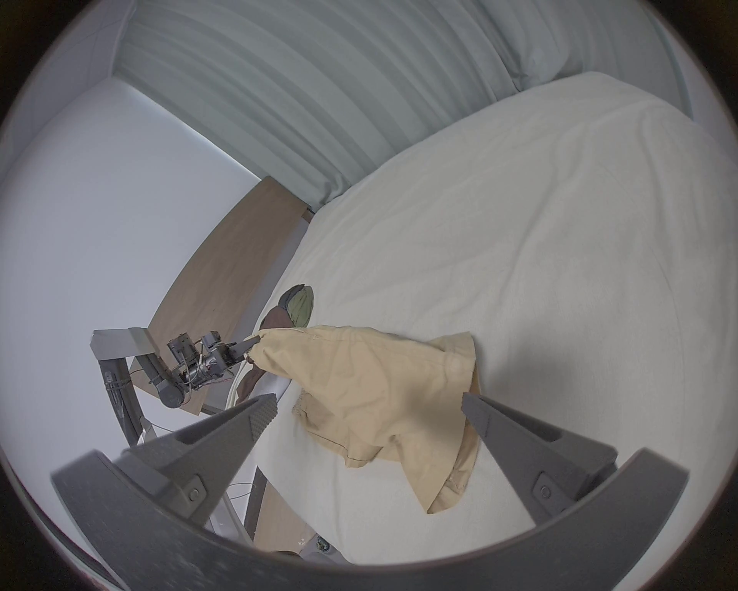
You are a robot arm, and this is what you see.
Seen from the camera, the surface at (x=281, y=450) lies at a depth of 36.8 centimetres.
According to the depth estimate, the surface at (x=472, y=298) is 26.9 centimetres from the camera.
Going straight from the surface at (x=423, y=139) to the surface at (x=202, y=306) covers 144.3 centimetres.
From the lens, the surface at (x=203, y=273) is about 86.3 centimetres away.
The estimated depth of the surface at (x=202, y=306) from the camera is 83.0 centimetres.
